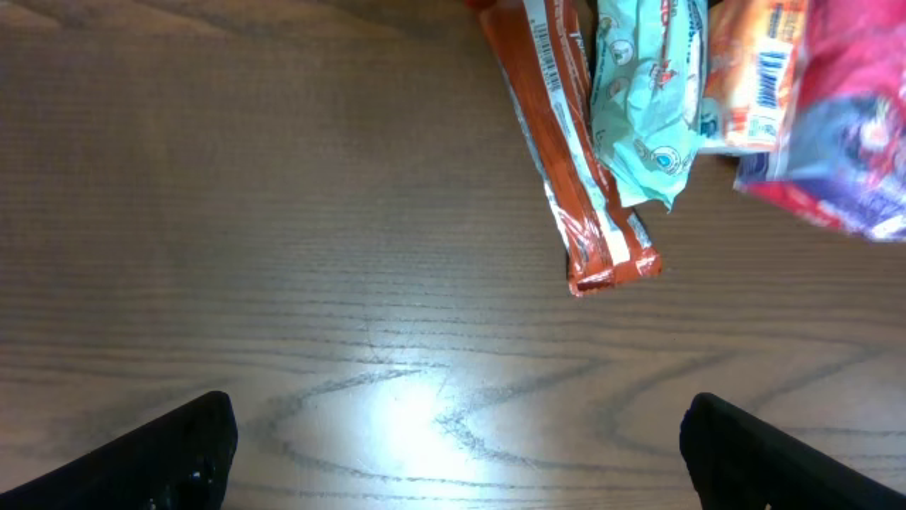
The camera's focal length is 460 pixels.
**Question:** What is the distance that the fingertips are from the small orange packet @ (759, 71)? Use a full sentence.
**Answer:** The small orange packet @ (759, 71) sits 8 inches from the gripper's fingertips.

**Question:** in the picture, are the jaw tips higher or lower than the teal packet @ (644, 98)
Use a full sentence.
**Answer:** The jaw tips are lower in the picture.

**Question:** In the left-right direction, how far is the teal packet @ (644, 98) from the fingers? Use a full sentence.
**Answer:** The lateral move that lines the hand up with the teal packet @ (644, 98) is 3 inches to the right.

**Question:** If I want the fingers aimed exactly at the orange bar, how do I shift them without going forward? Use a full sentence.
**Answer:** To aim the arm at the orange bar, jog it 2 inches to the right and 1 inch up.

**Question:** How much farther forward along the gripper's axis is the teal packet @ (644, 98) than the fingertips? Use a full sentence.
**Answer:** The axial distance from the jaws to the teal packet @ (644, 98) is 6 inches.

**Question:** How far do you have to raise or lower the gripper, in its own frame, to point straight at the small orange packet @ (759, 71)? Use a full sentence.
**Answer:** The up/down move of the end effector in its own frame that lines it up with the small orange packet @ (759, 71) is 2 inches up.

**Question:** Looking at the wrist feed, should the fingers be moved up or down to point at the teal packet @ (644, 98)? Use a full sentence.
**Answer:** In the wrist camera image, pointing straight at the teal packet @ (644, 98) requires the gripper to move up.

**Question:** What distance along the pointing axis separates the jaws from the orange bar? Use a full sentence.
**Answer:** Looking down the gripper's axis, the fingertips are behind the orange bar by 6 inches.

